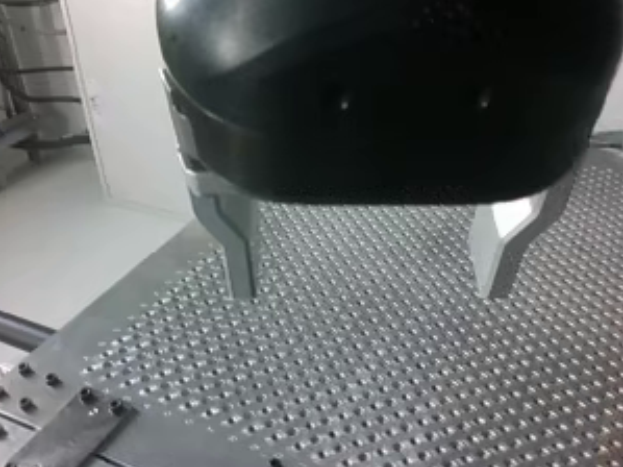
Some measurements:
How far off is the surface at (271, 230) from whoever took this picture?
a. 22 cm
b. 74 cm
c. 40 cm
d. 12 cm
b
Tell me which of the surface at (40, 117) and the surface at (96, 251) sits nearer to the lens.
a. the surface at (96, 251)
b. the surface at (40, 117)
a
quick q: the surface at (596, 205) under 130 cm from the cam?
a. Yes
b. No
a
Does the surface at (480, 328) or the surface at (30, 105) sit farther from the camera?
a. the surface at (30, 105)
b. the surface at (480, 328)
a
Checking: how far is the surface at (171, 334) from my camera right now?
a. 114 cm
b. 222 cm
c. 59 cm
c
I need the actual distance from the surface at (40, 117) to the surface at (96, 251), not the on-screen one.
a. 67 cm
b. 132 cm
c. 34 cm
a
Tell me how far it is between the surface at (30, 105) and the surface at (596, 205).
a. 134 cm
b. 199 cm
b
